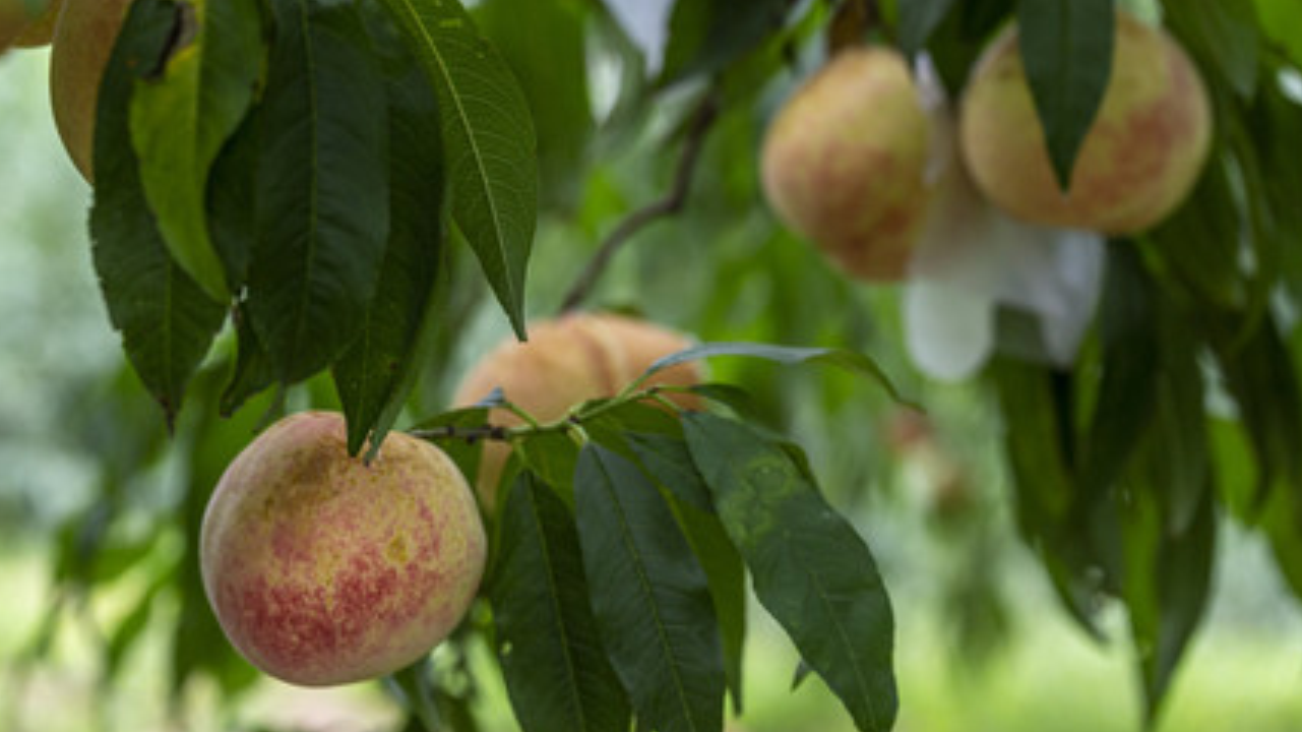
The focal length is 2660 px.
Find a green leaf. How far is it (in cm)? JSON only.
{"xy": [404, 251], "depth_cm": 61.5}
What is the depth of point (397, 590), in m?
0.667
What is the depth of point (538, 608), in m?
0.692
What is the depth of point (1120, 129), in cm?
92.5
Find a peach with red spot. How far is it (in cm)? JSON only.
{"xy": [339, 553], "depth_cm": 66.0}
